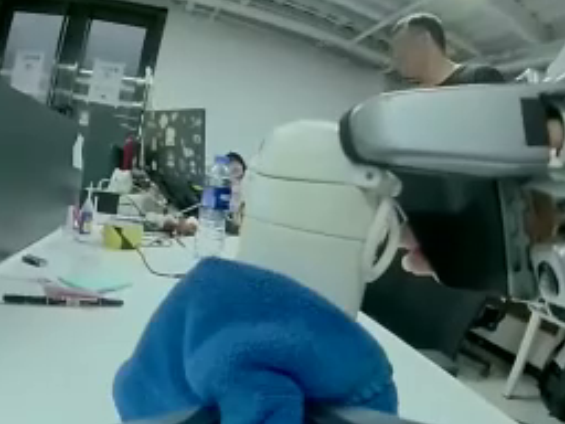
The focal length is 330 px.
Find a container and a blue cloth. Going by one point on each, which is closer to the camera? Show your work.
Container: at (305, 206), depth ≈ 12.9 cm
Blue cloth: at (261, 374), depth ≈ 9.2 cm
Comparison: 9.2 < 12.9
Closer to the camera: blue cloth
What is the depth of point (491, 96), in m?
0.100
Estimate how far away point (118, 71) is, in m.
3.231
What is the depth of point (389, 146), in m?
0.113
